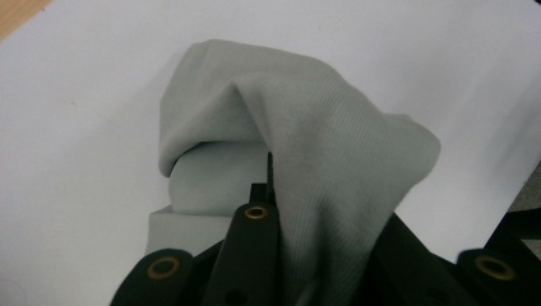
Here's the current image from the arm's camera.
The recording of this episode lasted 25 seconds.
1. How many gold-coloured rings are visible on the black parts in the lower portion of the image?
Three rings.
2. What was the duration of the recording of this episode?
The recording lasted 25 seconds.
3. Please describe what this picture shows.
The picture shows a folded piece of grey fabric on a white surface, with the black parts of a gripper reaching in from the lower edge.
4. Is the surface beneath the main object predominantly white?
Yes, it is white.
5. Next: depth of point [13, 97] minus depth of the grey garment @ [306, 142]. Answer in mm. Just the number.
186
